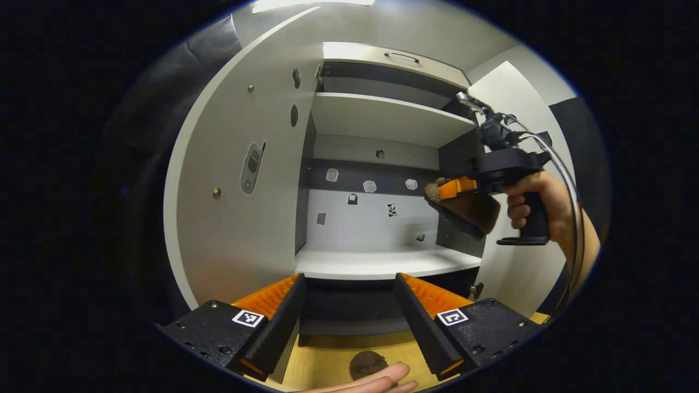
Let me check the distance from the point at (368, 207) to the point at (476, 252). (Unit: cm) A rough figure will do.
40 cm.

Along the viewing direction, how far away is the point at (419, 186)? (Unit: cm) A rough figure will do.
63 cm.

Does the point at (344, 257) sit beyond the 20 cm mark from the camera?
Yep.

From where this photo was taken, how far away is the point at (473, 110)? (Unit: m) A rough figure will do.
0.36 m.

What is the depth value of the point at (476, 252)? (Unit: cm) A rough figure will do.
38 cm.

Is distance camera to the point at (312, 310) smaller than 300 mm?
Nope.

